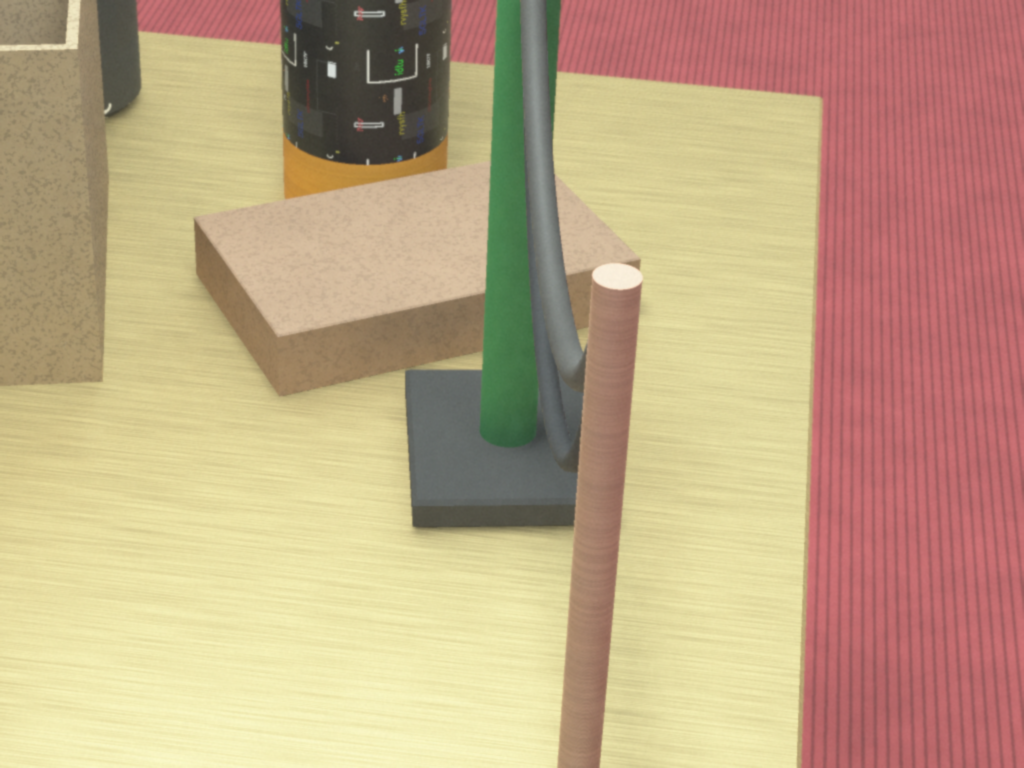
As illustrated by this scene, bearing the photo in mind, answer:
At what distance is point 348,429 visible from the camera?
0.989 m

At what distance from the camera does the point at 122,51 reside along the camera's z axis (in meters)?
1.216

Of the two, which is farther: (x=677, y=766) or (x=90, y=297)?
(x=90, y=297)

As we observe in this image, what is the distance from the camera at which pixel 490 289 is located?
3.010ft

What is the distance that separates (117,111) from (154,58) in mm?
79

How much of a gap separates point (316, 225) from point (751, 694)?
1.167 ft

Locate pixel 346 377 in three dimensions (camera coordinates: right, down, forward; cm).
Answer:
(-7.8, -0.3, 101.9)

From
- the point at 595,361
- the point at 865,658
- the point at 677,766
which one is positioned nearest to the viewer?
the point at 595,361

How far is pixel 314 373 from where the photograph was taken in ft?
3.311

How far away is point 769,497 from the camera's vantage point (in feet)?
3.146

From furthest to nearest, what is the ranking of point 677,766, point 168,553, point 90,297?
point 90,297 > point 168,553 > point 677,766

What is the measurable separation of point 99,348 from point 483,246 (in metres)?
0.194

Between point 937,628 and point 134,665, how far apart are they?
1.364 m

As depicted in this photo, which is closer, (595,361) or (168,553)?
(595,361)

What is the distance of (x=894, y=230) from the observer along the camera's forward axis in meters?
2.735

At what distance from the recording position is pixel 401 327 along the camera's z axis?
3.338 ft

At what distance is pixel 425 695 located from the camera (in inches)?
33.16

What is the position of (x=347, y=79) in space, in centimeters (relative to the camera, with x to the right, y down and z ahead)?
(-8.3, -15.3, 109.0)

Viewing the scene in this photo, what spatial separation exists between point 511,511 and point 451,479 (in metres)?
0.030

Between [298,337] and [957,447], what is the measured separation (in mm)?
1471

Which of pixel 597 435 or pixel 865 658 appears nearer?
pixel 597 435

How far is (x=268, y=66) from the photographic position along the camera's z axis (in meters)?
1.299

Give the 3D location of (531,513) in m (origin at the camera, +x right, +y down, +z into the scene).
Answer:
(0.008, 0.056, 0.928)
